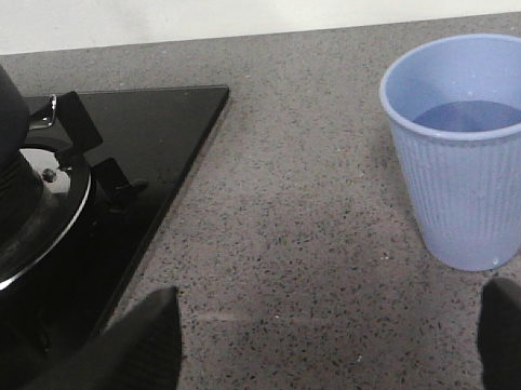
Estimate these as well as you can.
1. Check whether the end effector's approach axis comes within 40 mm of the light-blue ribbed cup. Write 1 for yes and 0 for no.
0
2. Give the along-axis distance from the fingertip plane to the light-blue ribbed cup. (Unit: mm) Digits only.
117
